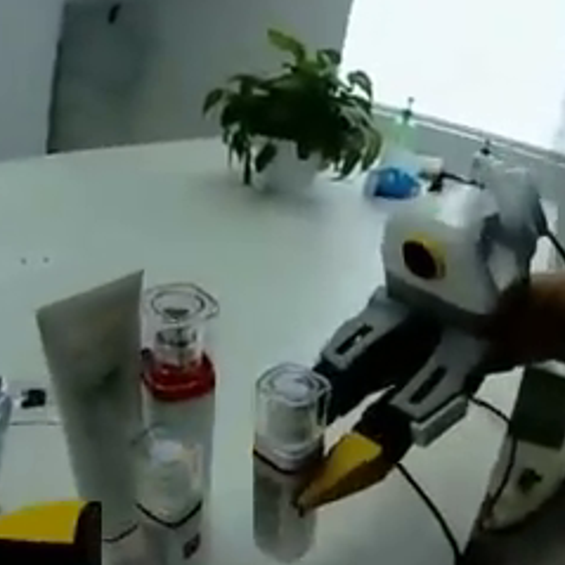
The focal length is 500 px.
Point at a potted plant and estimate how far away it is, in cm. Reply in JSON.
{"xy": [294, 121], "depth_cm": 99.8}
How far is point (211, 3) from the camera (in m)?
2.69
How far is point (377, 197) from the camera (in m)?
1.28
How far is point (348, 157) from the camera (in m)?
1.09
